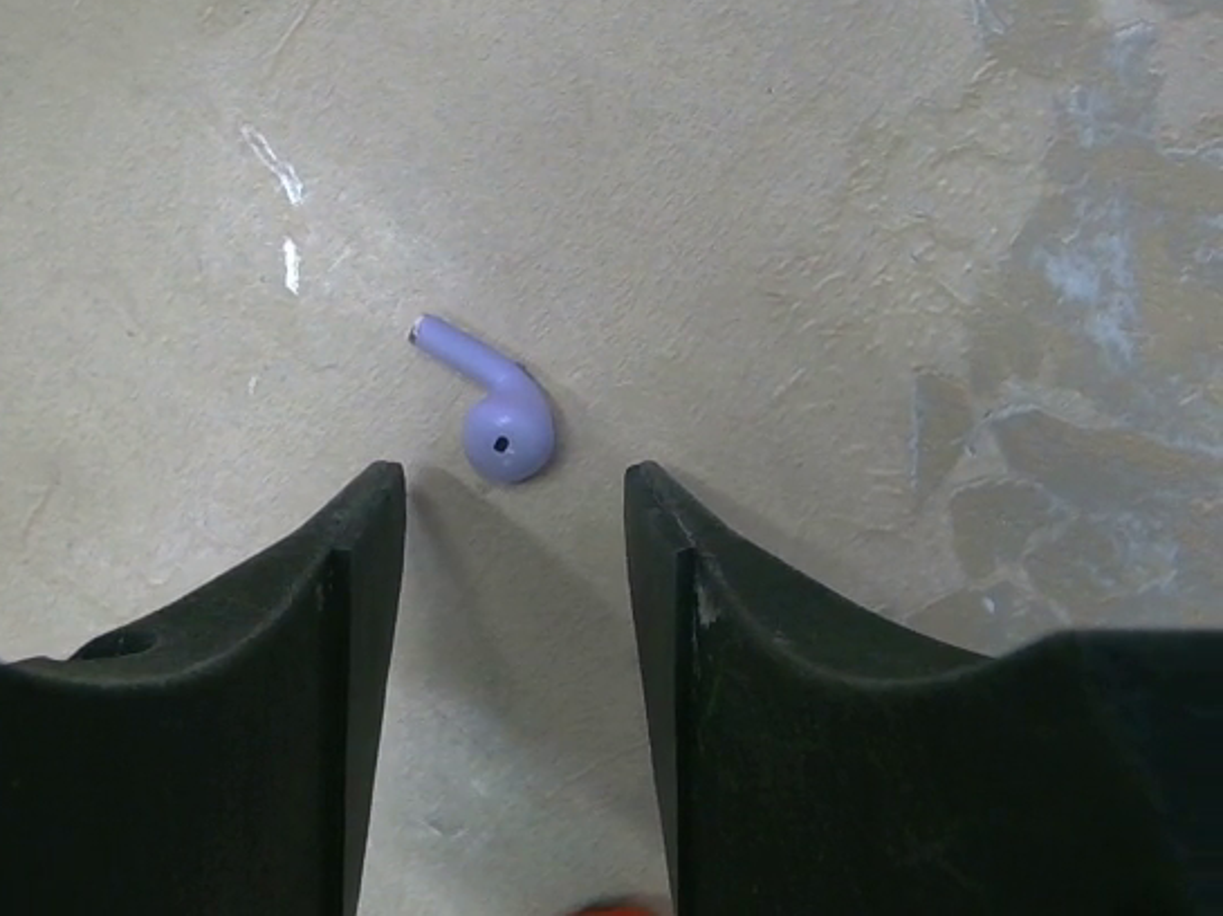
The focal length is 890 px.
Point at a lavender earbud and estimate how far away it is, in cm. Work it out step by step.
Position in the image: (508, 434)
Endpoints: (459, 331), (529, 474)
Span in the image = sqrt((529 - 459)^2 + (474 - 331)^2) = 159 px
Real span ≈ 2.8 cm
Depth = focal length * real span / span in the image = 890 * 2.8 / 159 = 15.7 cm
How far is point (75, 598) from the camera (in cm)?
16.6
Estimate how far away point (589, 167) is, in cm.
15.5
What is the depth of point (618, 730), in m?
0.156
